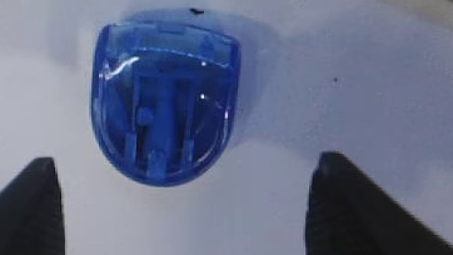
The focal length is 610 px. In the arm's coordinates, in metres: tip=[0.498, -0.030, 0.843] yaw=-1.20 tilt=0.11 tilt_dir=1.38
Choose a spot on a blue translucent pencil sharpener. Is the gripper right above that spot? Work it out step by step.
Blue translucent pencil sharpener: at (165, 79)
Where the gripper would land: (190, 98)
Offset right in the picture ≈ -0.006 m
Offset up in the picture ≈ 0.004 m
Picture right, in the arm's axes = (cos(yaw), sin(yaw)) = (cos(-1.20), sin(-1.20)) = (0.362, -0.932)
Picture up, in the arm's axes = (-sin(yaw), cos(yaw)) = (0.932, 0.362)
Move = offset right × picture right + offset up × picture up = -0.006 × (0.362, -0.932) + 0.004 × (0.932, 0.362) = (0.002, 0.007) m
New position = tip + move = (0.498, -0.030) + (0.002, 0.007) = (0.500, -0.023) m
Length of the move = √(0.002² + 0.007²) = 0.007 m
Lined up (within 0.02 m)? 0.007 < 0.02, so yes
